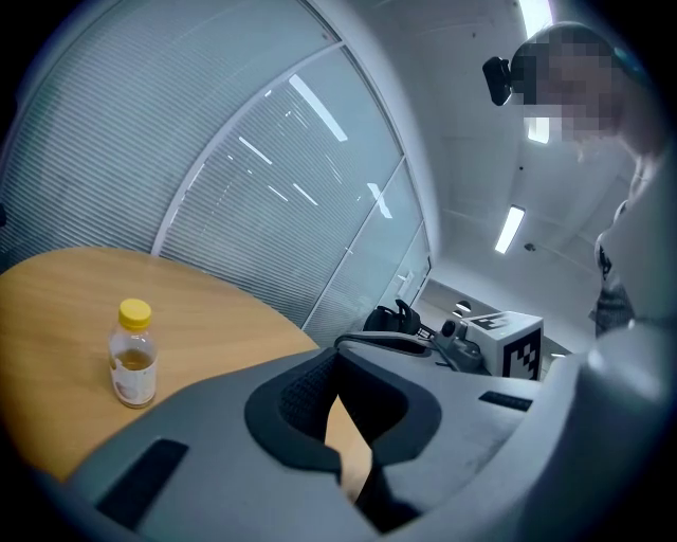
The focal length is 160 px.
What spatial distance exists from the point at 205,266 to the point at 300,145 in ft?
2.667

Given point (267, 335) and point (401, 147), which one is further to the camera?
point (401, 147)

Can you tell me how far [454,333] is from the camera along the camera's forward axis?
0.141 metres

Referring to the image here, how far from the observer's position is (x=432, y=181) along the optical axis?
193.5cm

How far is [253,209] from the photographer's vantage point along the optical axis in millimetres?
731

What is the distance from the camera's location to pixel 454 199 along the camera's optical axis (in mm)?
2670

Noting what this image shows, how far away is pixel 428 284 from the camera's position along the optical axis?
4123mm

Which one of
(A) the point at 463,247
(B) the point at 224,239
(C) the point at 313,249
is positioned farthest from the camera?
(A) the point at 463,247

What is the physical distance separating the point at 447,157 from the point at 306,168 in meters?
2.679

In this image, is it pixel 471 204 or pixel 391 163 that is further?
pixel 471 204

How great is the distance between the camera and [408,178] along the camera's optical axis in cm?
153.0

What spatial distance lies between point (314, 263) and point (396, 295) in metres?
1.868

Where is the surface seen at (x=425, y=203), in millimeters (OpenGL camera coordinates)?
(1246, 967, -2011)

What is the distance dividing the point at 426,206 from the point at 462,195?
1.292 m

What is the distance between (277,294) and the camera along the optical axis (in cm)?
103.7

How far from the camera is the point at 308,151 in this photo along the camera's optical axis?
77.9 cm

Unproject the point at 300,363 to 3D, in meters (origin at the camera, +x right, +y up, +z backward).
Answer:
(-0.021, -0.052, -0.082)
